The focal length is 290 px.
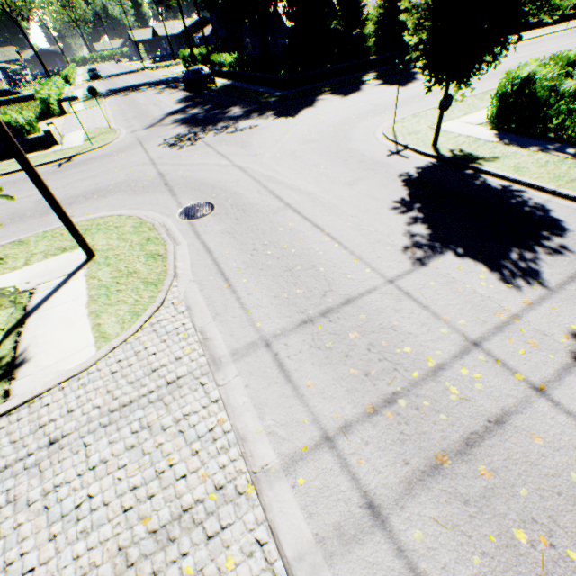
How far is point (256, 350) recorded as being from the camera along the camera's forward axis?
4.79 meters

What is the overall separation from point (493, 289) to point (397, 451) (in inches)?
138

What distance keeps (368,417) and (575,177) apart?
867 cm

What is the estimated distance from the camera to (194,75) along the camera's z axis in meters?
26.5

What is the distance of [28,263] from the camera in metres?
7.61

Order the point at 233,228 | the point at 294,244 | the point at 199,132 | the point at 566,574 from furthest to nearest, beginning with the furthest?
the point at 199,132, the point at 233,228, the point at 294,244, the point at 566,574

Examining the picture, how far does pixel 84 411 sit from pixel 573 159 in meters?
13.1

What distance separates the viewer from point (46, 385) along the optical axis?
471cm

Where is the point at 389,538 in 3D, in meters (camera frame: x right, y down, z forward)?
(1.03, 2.55, 2.93)

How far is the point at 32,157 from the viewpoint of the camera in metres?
15.9

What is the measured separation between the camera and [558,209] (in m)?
6.75

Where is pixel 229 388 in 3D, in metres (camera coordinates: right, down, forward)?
(-0.89, 1.51, 4.34)

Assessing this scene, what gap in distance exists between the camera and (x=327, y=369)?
173 inches

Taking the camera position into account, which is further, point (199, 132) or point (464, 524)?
point (199, 132)

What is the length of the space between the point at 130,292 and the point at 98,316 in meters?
0.74

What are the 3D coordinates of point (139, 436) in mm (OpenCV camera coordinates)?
(-2046, 2046, 3955)

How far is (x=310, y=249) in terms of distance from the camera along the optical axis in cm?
670

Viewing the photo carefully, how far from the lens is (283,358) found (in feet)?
15.1

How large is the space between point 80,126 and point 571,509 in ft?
95.5

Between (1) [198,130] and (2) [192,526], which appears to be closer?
(2) [192,526]

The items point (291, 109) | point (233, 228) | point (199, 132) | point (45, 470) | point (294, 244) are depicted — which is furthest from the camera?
point (291, 109)

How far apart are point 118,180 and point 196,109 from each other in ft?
40.9

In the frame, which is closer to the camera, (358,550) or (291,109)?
(358,550)
